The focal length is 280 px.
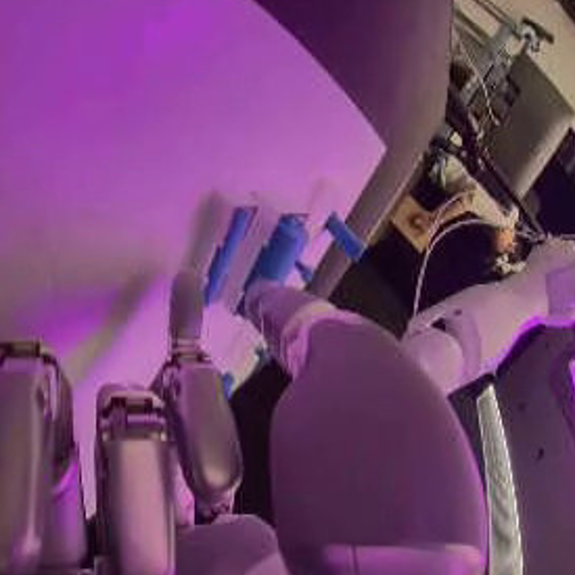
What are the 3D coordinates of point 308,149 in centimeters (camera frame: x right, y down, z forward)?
(1.5, -7.1, 17.7)

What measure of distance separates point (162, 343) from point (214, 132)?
107mm

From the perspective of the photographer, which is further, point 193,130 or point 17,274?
point 193,130

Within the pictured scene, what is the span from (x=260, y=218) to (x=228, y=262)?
0.082 ft

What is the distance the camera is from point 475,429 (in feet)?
8.283

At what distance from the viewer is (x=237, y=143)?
12.1 centimetres

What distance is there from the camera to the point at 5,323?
0.060 meters

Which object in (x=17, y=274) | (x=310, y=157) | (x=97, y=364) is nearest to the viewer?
(x=17, y=274)

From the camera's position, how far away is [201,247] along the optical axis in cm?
14.2

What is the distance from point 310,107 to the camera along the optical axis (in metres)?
0.151

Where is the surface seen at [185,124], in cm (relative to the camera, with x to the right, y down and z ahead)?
(-3.4, -4.8, 9.1)

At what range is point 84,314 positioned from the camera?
3.68 inches

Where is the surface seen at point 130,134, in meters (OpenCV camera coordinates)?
(-0.046, -0.040, 0.075)

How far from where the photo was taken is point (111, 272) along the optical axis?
0.318 ft

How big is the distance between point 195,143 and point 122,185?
0.103 feet

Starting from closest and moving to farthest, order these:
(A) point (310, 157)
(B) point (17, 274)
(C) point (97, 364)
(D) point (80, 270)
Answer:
(B) point (17, 274), (D) point (80, 270), (C) point (97, 364), (A) point (310, 157)

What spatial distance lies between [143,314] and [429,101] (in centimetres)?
47.2

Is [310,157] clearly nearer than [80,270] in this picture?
No

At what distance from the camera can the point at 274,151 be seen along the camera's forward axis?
14.8cm

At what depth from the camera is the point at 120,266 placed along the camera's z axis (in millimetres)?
100

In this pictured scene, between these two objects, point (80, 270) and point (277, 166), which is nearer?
point (80, 270)

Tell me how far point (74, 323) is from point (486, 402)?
3.717 metres

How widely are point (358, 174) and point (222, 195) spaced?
8.06 inches
